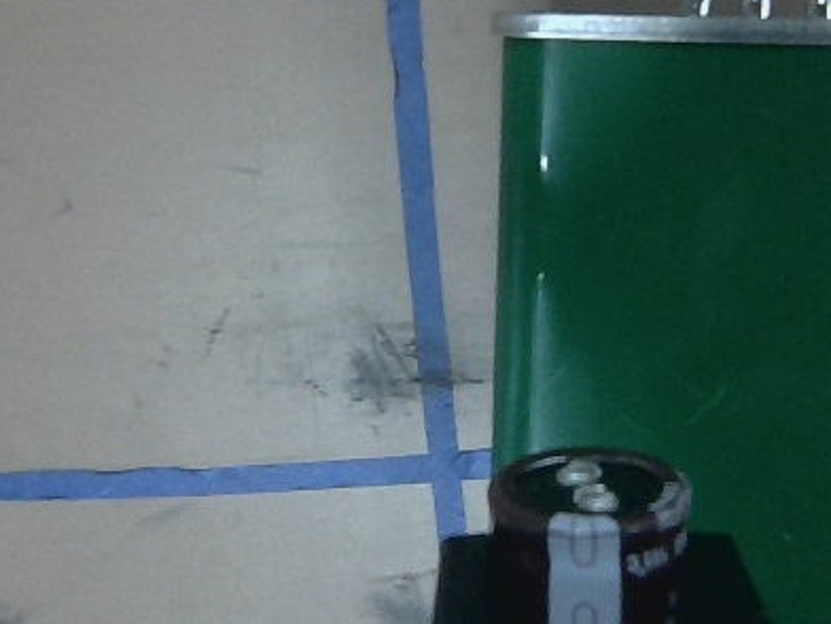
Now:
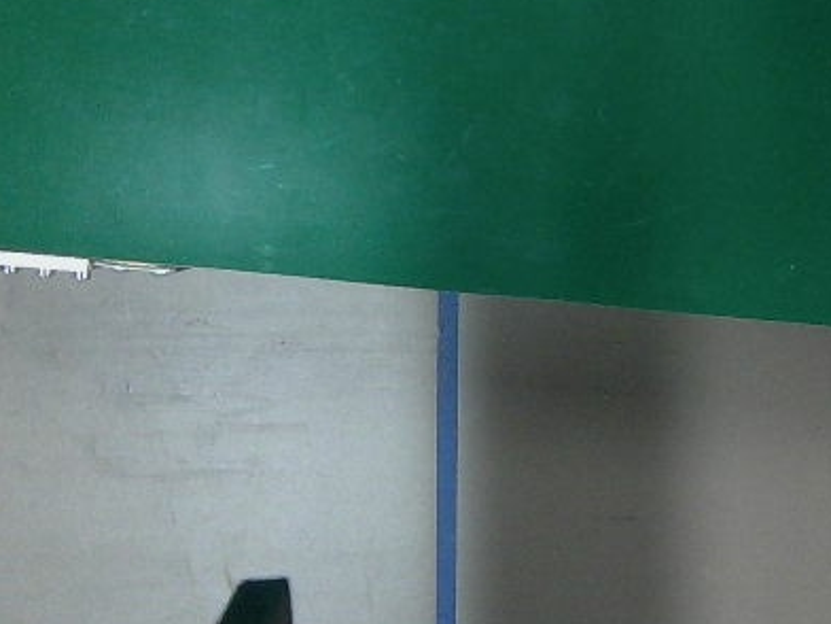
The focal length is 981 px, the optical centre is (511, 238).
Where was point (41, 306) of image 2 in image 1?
hidden
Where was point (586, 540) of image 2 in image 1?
out of view
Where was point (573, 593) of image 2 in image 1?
out of view
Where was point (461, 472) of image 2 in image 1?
out of view
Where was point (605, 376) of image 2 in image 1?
out of view
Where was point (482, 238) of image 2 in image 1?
out of view
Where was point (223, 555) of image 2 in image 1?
out of view
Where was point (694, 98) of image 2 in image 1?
out of view
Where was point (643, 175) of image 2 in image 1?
out of view
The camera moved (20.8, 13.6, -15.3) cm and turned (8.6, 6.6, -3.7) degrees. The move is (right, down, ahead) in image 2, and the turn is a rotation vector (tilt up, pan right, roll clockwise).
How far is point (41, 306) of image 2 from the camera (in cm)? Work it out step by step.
Same point in image 1: hidden, so can't triangulate
Depth ≈ 46.6 cm
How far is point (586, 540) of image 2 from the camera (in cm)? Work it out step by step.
Same point in image 1: out of view, so can't triangulate
Depth ≈ 48.8 cm
